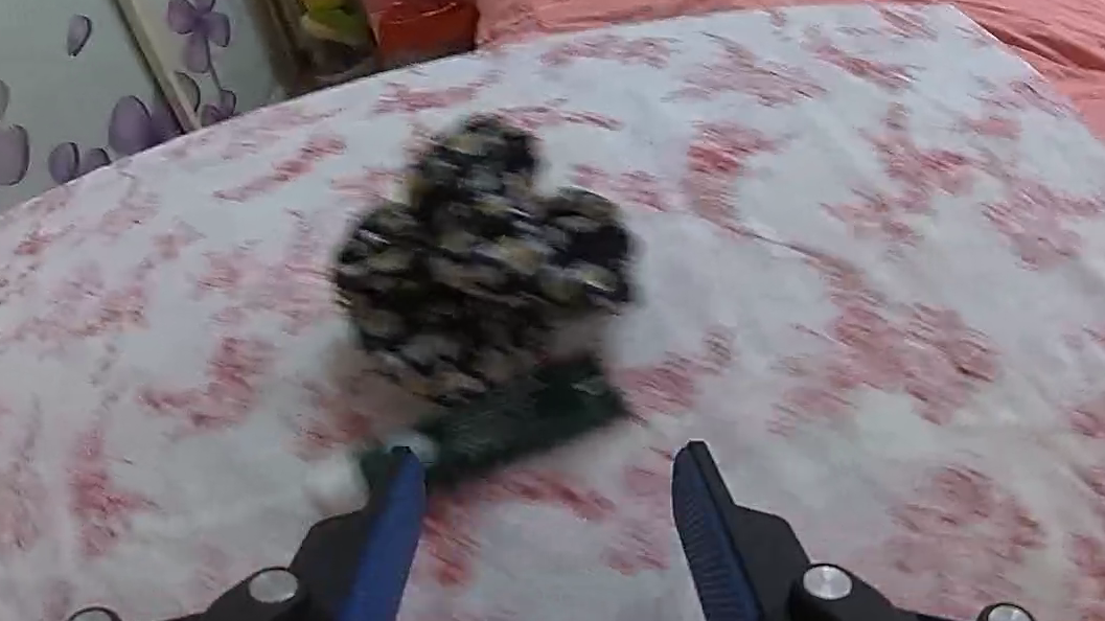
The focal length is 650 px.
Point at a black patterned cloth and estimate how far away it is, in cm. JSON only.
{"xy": [457, 284], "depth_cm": 14.7}
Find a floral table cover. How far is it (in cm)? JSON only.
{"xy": [933, 327], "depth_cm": 16.1}
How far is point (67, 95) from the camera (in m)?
1.055
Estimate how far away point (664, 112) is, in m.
0.254
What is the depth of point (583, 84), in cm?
28.1
